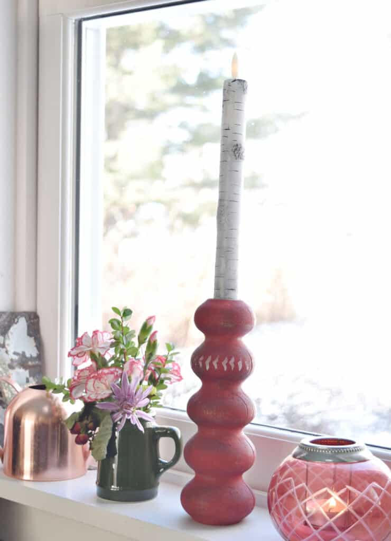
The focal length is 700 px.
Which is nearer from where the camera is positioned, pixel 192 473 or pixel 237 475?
pixel 237 475

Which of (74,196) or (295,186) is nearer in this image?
(295,186)

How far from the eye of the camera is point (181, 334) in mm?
1099

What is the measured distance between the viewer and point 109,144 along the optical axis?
1183 millimetres

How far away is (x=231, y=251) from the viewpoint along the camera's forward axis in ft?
2.80

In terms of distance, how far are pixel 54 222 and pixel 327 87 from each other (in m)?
0.51

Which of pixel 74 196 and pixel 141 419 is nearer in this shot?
pixel 141 419

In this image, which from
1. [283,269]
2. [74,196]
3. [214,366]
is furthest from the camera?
[74,196]

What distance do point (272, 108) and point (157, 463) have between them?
0.52 meters

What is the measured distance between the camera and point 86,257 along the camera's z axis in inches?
47.1

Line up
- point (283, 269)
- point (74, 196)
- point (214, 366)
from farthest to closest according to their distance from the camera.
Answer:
point (74, 196) > point (283, 269) > point (214, 366)

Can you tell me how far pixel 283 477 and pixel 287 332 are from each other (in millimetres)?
268

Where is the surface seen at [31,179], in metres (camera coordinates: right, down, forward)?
(-0.28, -0.16, 1.21)

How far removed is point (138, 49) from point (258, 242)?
1.28ft

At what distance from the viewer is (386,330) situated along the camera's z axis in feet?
2.96

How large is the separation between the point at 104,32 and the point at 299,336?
611mm

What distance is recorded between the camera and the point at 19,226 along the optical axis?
1.21 m

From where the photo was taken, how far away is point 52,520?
1.12m

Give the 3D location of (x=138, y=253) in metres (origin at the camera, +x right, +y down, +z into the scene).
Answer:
(-0.09, -0.03, 1.15)

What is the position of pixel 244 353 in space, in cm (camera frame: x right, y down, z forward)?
(6, 10, 85)

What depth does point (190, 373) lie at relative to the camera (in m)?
1.08

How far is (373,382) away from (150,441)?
1.00 feet

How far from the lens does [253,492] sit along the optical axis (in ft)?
3.17
